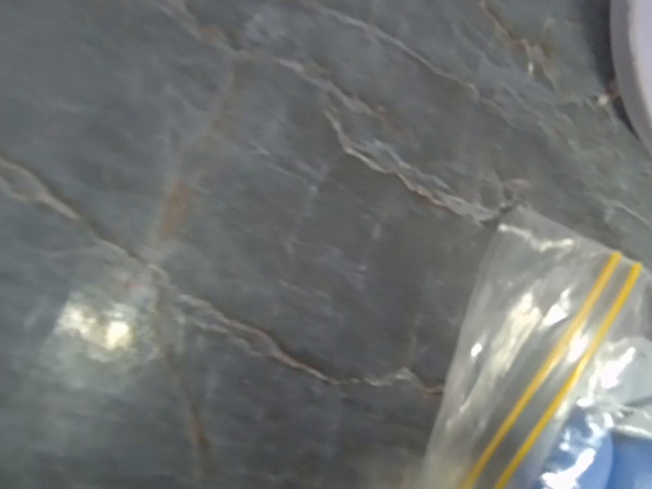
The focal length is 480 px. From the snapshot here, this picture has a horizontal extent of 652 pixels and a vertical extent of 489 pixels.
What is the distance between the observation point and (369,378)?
0.326ft

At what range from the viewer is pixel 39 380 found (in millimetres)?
96

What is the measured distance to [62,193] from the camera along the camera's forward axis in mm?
92

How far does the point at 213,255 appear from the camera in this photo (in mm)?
94

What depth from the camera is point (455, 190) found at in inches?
3.73

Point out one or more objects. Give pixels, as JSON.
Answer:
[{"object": "yellow zip strip", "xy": [539, 405]}]

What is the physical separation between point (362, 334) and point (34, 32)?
0.221 feet

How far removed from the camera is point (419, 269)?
9.7cm

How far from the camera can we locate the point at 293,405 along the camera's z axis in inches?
3.91

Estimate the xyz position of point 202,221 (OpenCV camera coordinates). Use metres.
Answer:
(-0.020, -0.003, 0.093)

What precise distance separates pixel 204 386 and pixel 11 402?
0.097 feet

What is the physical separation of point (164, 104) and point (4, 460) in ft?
0.209

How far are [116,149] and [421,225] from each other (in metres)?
0.052

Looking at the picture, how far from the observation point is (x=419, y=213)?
0.095 meters

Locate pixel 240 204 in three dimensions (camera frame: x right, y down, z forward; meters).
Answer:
(-0.014, -0.006, 0.093)
